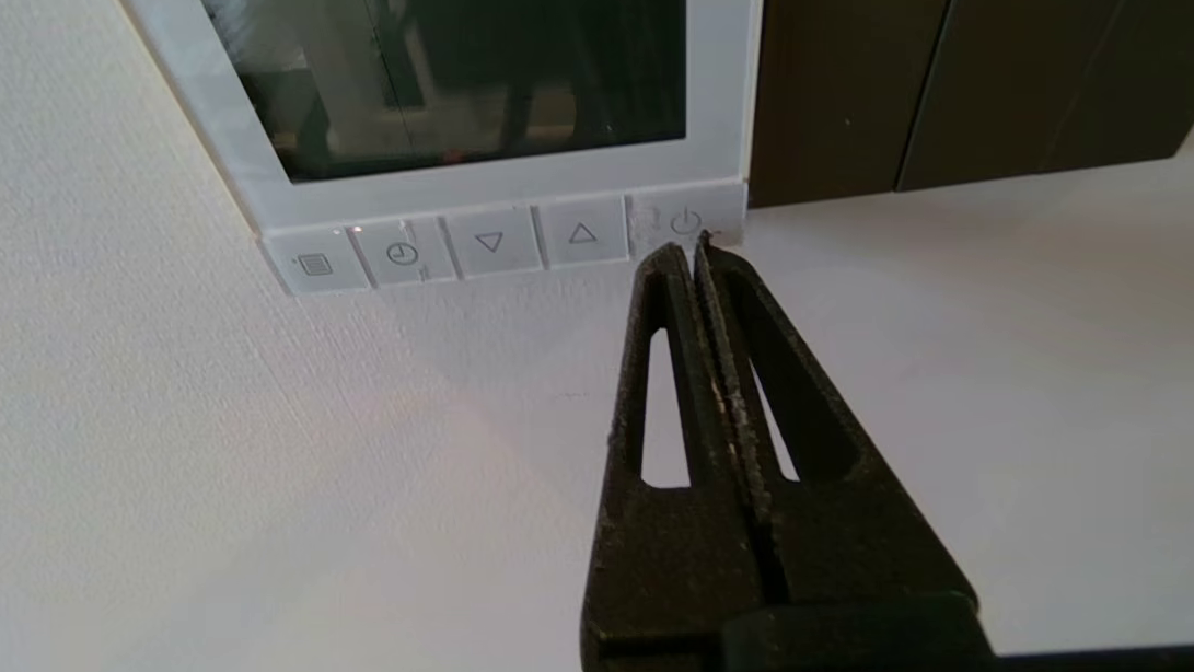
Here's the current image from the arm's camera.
Measured in 3D, the distance from the power button at [686, 222] to the buttons at [505, 242] is 3.2 centimetres.
The buttons at [505, 242] has a width of 1.5 centimetres.
